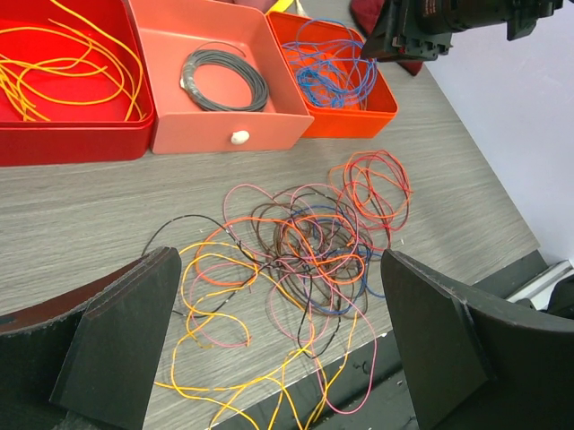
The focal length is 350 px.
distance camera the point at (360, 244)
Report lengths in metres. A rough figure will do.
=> 0.45 metres.
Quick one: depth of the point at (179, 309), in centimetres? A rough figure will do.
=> 32 centimetres.
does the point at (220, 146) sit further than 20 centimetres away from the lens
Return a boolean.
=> True
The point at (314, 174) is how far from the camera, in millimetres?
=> 477 millimetres.
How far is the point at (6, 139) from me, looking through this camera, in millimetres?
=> 282 millimetres.
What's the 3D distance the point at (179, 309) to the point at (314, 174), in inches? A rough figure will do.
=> 10 inches.
